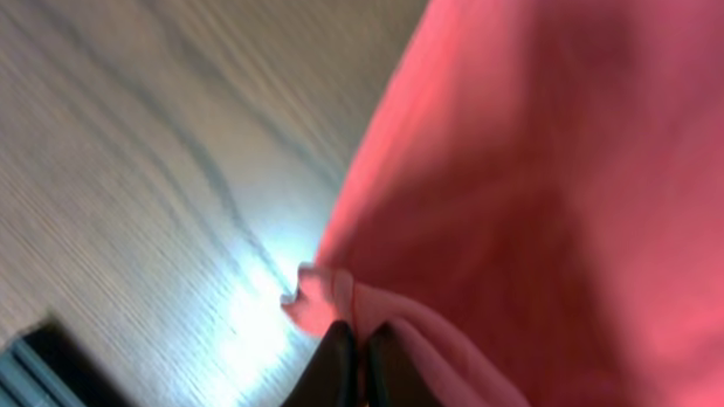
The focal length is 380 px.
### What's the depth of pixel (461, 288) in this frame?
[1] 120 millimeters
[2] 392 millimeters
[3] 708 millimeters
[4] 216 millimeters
4

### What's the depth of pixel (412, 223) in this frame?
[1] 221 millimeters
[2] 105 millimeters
1

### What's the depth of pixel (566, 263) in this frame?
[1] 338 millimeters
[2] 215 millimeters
2

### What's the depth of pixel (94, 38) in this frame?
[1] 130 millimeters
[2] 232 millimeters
2

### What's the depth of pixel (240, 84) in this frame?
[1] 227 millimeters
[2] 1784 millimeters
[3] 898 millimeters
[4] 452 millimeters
1

